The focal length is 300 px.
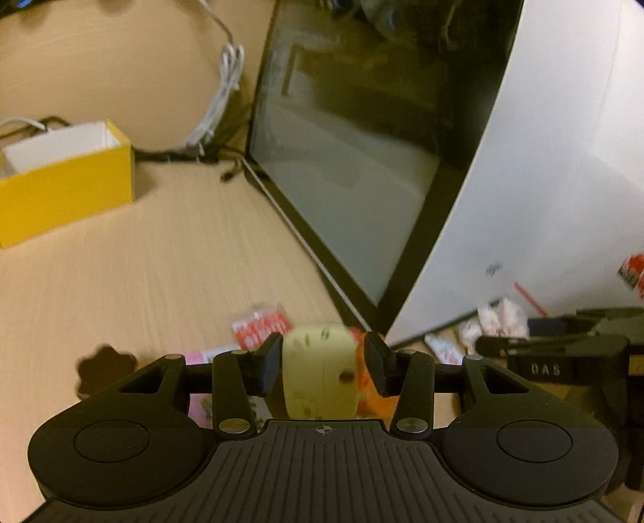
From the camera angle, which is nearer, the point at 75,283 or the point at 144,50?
the point at 75,283

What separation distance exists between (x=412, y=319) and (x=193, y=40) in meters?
0.482

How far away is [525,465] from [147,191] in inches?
17.01

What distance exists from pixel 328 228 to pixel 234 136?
318 millimetres

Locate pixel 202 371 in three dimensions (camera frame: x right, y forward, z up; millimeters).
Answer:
(-39, 85, -35)

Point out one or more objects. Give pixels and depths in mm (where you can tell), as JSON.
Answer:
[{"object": "orange bowl", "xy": [372, 396]}, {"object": "desk", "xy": [141, 274], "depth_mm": 228}, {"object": "white computer case", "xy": [543, 181]}, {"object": "pale yellow timer", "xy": [320, 376]}, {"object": "red-white packet", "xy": [261, 327], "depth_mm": 213}, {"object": "yellow box", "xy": [67, 185]}]

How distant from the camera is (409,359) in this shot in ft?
0.313

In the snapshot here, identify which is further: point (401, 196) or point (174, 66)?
point (174, 66)

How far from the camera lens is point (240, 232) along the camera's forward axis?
12.35 inches

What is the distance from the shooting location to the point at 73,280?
0.641 ft

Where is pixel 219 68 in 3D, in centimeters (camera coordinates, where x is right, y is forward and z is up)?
(-16.4, 37.2, 30.9)

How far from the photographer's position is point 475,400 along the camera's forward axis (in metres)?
0.064

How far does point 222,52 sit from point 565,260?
0.540 meters

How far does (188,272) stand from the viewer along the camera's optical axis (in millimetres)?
246

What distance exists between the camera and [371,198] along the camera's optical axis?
202mm

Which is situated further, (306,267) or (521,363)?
(306,267)

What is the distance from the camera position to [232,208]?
1.151 ft

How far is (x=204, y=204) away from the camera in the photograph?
0.347 m
